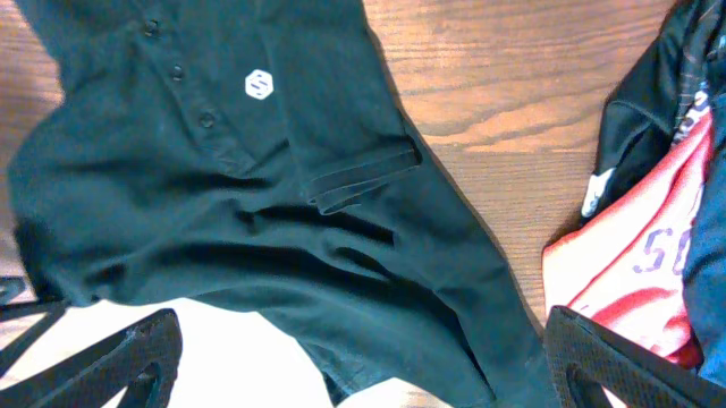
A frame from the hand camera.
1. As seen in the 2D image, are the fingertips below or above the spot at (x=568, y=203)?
The fingertips appear below the spot at (x=568, y=203) in the 2D image.
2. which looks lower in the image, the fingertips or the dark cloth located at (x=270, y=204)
The fingertips are lower in the image.
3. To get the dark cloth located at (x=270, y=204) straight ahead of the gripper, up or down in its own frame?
In the gripper's own frame, the vertical direction toward the dark cloth located at (x=270, y=204) is down.
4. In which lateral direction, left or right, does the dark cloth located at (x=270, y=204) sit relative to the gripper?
The dark cloth located at (x=270, y=204) is positioned to the gripper's left.
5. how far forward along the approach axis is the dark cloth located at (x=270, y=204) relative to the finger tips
The axial distance from the jaws to the dark cloth located at (x=270, y=204) is 9 in.
